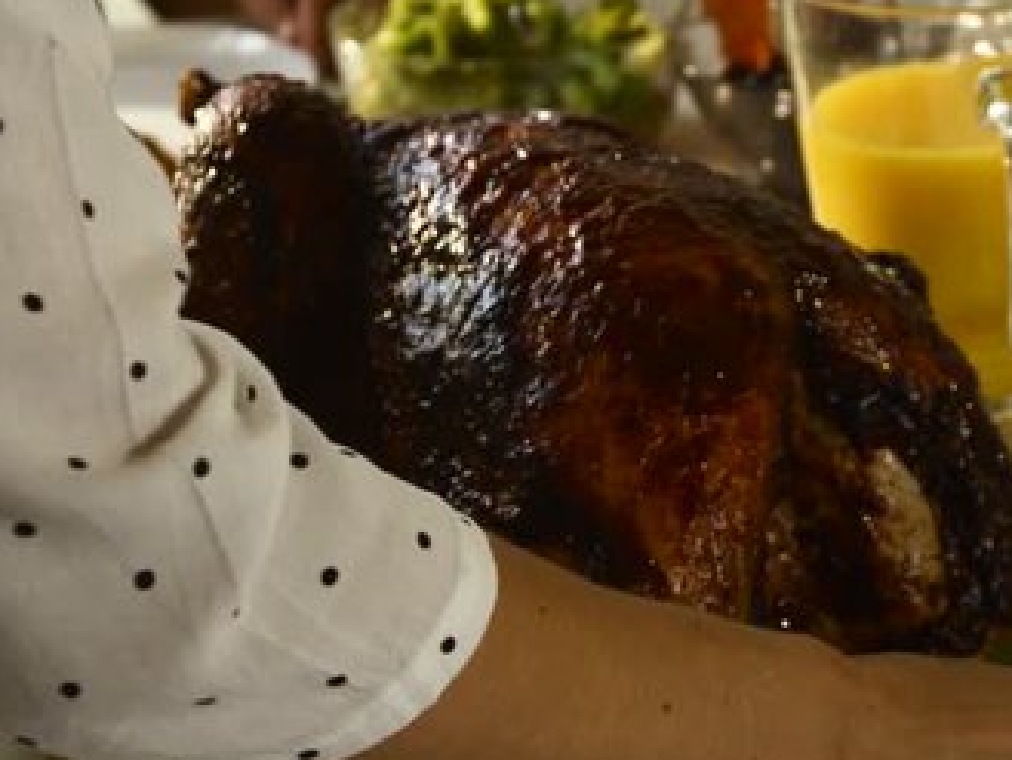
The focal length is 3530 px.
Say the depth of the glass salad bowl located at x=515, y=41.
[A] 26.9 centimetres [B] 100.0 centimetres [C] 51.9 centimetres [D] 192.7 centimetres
D
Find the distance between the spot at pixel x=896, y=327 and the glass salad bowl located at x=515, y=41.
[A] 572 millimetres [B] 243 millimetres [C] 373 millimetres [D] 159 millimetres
A
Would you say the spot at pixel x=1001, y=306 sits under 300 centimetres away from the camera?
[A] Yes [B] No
A
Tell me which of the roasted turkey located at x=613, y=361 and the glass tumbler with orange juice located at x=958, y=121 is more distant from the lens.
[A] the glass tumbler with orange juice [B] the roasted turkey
A
